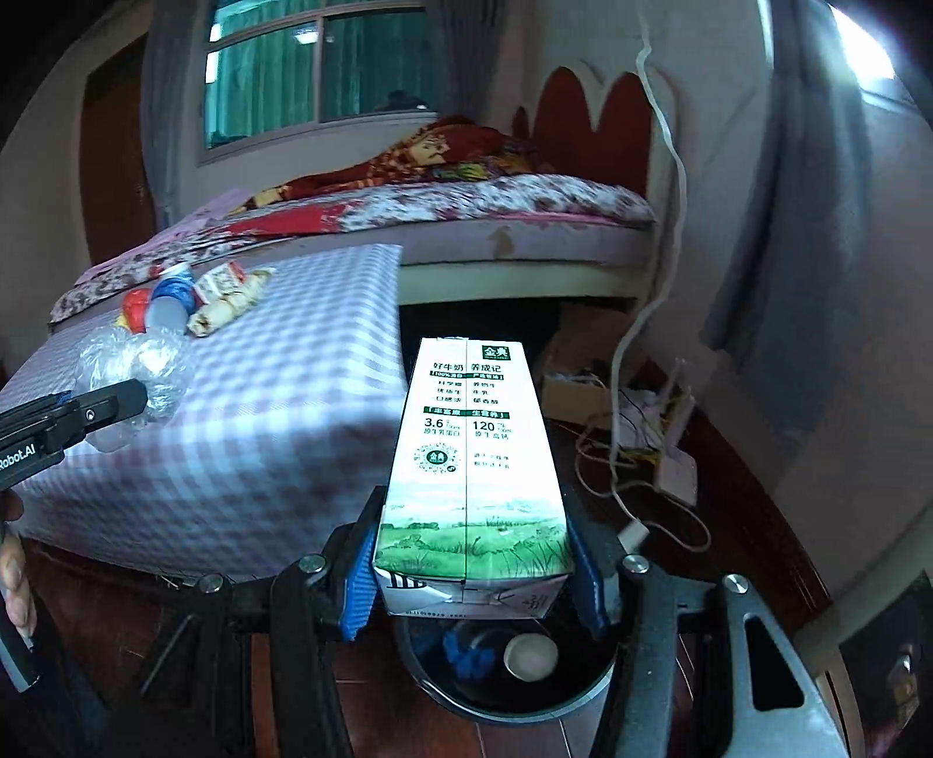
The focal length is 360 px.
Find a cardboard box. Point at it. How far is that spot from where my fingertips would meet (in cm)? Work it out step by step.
Where the fingertips would meet: pixel (472, 501), depth: about 12.9 cm
Cardboard box: pixel (471, 540), depth: about 8.7 cm
Forward = object depth - fingertip depth = 8.7 - 12.9 = -4.2 cm
Right of the fingertips: about -0.1 cm
Down from the fingertips: about -0.1 cm
Straight-line distance = sqrt(forward^2 + right^2 + down^2) = sqrt((-4.2)^2 + (-0.1)^2 + (-0.1)^2) = 4.2 cm
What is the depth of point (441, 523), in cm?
9.0
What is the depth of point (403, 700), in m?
0.389
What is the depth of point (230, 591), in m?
0.061
